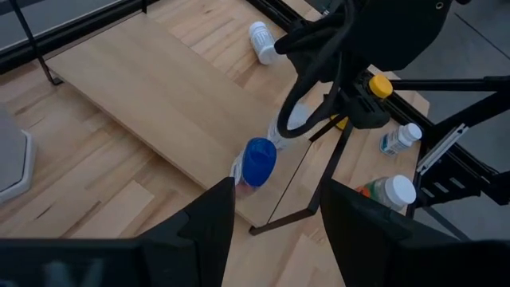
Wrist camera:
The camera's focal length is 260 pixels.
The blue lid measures 4 centimeters across.
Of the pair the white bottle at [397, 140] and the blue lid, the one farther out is the white bottle.
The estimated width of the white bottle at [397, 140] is 5 centimeters.
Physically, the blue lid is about 6 centimeters in length.
